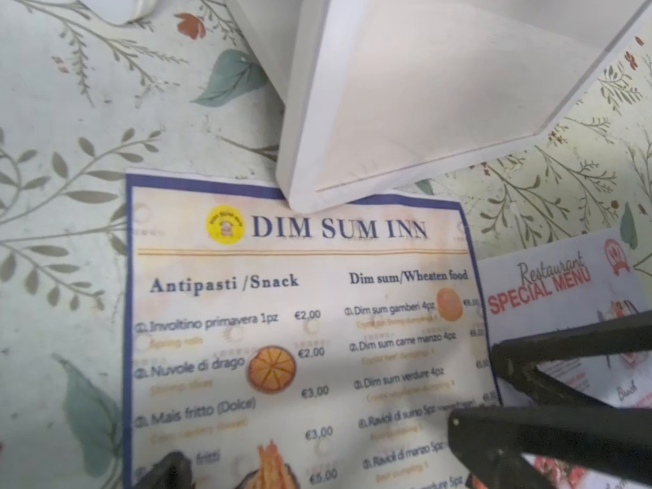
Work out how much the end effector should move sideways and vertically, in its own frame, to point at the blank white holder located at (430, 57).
Right 2.8 cm; up 9.3 cm
